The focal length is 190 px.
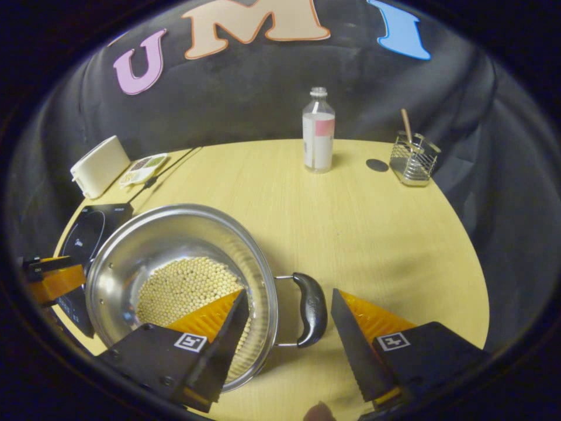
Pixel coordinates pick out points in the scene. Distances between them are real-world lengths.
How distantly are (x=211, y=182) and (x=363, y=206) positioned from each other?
31.7 centimetres

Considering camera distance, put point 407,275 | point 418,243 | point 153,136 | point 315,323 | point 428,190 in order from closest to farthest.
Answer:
1. point 315,323
2. point 407,275
3. point 418,243
4. point 428,190
5. point 153,136

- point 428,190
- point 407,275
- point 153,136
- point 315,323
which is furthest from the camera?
point 153,136

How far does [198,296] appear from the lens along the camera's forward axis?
202 mm

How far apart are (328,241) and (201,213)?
17.7cm

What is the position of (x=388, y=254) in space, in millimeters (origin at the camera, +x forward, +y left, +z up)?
(231, -155, -72)

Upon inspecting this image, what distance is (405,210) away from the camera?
28.3 centimetres

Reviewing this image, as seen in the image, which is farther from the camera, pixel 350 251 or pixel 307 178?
pixel 307 178

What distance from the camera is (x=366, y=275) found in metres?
0.21

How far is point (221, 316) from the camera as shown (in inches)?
3.99

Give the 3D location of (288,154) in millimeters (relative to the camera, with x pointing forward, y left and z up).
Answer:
(446, -20, 158)

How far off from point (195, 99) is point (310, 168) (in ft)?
1.33

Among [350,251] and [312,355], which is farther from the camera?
[350,251]

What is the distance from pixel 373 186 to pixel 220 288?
13.08 inches

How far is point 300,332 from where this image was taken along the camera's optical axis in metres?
0.17

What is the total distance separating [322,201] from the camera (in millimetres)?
320

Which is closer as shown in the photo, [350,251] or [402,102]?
[350,251]

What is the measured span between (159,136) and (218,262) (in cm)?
56.9

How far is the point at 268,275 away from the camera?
0.507 ft

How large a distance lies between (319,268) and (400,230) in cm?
15.2

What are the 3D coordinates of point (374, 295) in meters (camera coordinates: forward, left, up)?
(0.193, -0.118, -0.122)

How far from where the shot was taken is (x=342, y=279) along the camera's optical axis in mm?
216

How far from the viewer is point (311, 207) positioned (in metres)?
0.31
